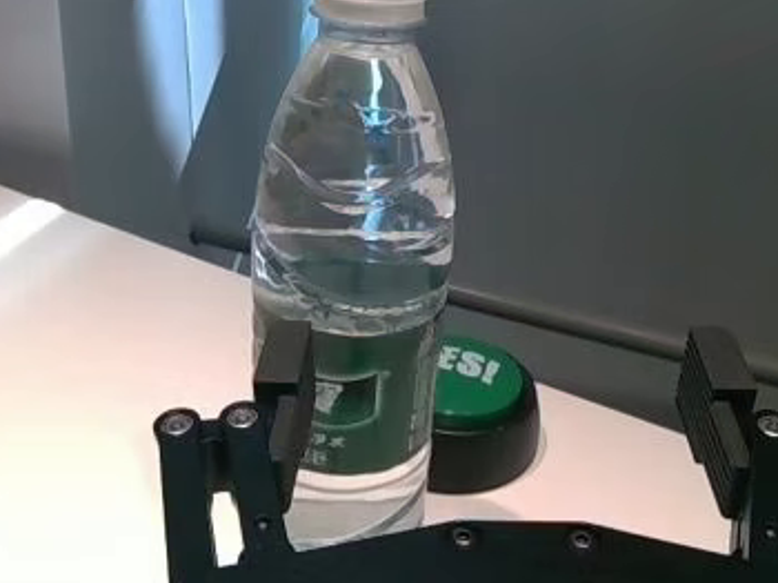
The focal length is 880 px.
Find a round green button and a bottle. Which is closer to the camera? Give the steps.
Round green button: at (476, 377), depth ≈ 38.6 cm
Bottle: at (354, 210), depth ≈ 22.4 cm
Comparison: 22.4 < 38.6
Closer to the camera: bottle
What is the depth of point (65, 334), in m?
0.446
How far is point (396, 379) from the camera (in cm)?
25.8
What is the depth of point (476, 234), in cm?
101.6
